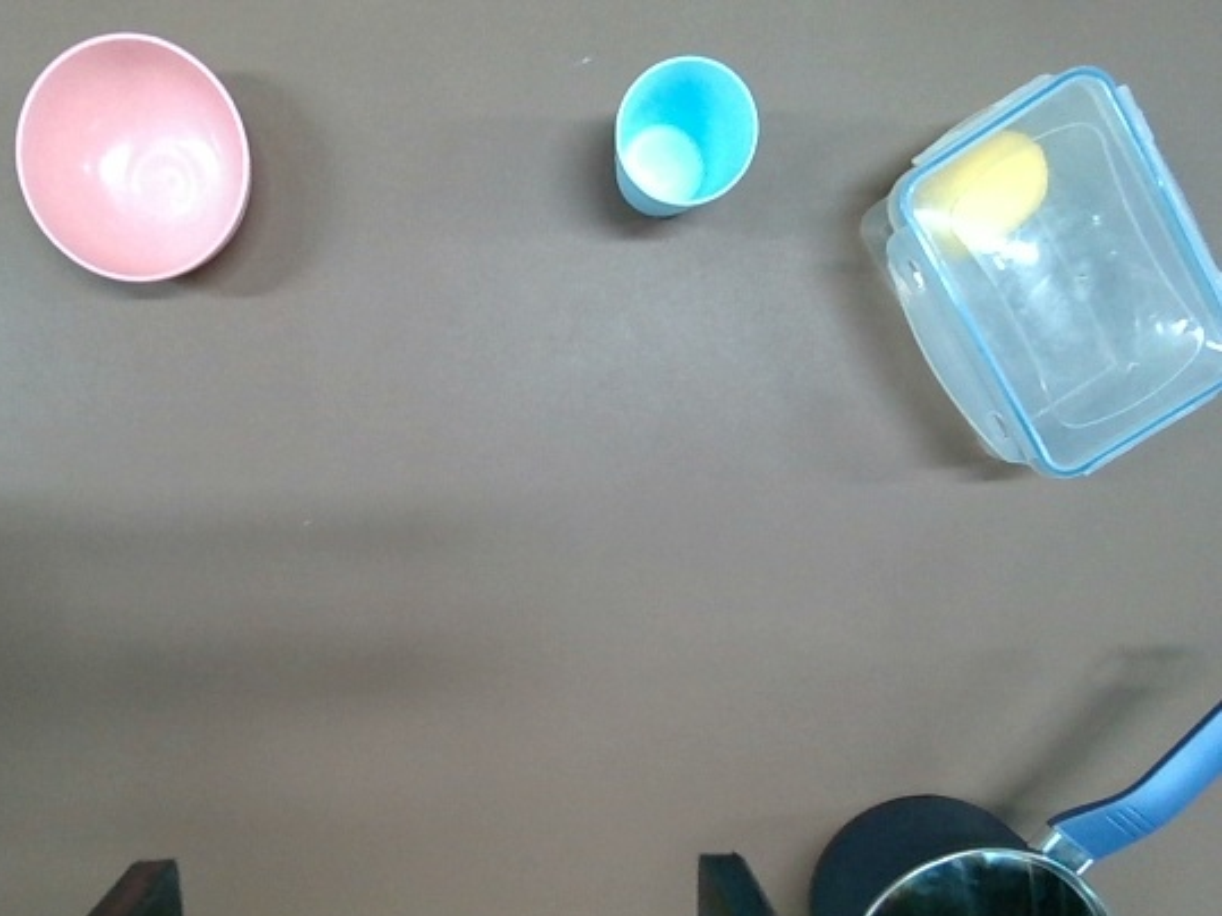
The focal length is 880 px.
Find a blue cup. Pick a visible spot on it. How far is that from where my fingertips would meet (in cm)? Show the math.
Where the fingertips would meet: at (443, 867), depth ≈ 16.4 cm
Blue cup: at (685, 114), depth ≈ 52.3 cm
Ahead = object depth - fingertip depth = 52.3 - 16.4 = 35.9 cm
Right of the fingertips ≈ 12.1 cm
Down from the fingertips ≈ -31.9 cm
Distance = √(ahead² + right² + down²) = √(35.9² + 12.1² + (-31.9)²) = 49.5 cm
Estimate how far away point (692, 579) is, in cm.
58.9
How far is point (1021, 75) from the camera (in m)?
0.533
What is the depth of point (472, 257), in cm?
55.5
